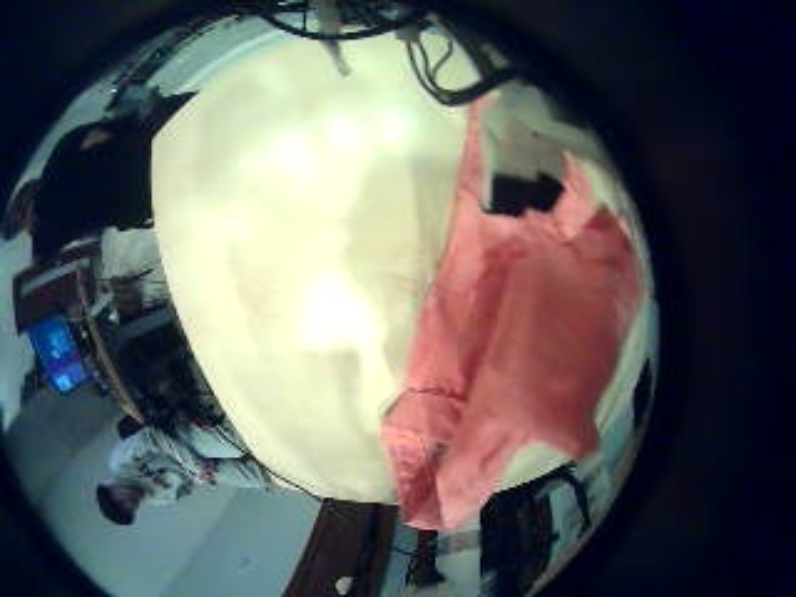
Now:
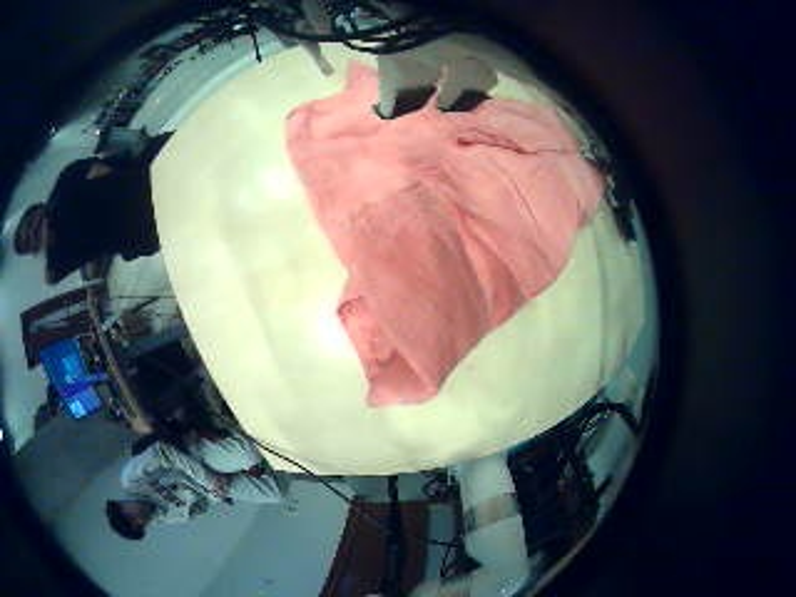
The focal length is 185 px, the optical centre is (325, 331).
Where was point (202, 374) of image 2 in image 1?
[189, 352]
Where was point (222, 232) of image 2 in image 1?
[252, 285]
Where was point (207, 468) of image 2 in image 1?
[195, 454]
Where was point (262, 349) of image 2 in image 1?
[290, 414]
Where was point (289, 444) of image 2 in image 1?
[298, 474]
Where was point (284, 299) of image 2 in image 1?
[327, 385]
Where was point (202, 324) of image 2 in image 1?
[217, 370]
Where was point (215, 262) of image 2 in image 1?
[239, 317]
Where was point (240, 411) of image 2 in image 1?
[251, 443]
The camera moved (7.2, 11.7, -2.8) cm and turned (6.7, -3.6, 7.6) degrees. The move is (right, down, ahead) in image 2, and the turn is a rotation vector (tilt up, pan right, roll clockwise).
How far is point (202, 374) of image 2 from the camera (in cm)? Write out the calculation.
In image 1: (189, 352)
Lens distortion: too large to triangulate
Depth ≈ 160.7 cm
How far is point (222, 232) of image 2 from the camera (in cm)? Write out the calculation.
In image 1: (252, 285)
Lens distortion: too large to triangulate
Depth ≈ 21.1 cm
